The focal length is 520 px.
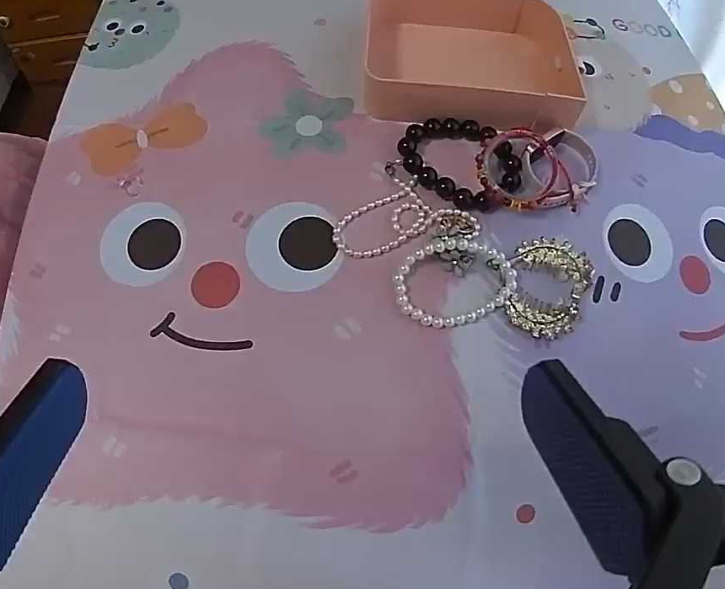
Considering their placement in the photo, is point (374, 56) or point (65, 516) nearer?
point (65, 516)

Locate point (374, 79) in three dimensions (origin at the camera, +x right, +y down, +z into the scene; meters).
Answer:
(0.011, -0.160, 0.365)

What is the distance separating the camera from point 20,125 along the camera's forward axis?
44.71 inches

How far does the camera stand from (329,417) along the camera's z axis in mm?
321

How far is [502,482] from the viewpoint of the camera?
12.15 inches

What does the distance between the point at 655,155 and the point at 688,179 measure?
3.9cm

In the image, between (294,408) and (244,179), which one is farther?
(244,179)

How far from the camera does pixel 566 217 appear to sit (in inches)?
14.88

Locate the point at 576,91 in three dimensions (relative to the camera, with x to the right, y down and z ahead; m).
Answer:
(0.180, -0.158, 0.377)

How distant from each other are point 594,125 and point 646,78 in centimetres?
11.2

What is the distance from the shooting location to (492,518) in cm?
30.0

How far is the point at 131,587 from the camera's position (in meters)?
0.272

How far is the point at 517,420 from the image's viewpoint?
1.061 ft

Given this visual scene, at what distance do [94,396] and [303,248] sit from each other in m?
0.181

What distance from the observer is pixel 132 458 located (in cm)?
30.3

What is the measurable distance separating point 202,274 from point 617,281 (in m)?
0.305

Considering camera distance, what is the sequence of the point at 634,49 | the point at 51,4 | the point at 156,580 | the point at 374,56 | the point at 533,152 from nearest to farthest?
1. the point at 156,580
2. the point at 533,152
3. the point at 374,56
4. the point at 634,49
5. the point at 51,4

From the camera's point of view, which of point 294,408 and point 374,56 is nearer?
point 294,408

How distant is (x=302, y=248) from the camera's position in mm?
362

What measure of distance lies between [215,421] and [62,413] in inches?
9.00

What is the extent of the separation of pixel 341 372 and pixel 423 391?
0.178ft

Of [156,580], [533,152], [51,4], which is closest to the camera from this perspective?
[156,580]

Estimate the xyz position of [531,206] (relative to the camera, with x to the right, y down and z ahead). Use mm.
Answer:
(123, -60, 359)
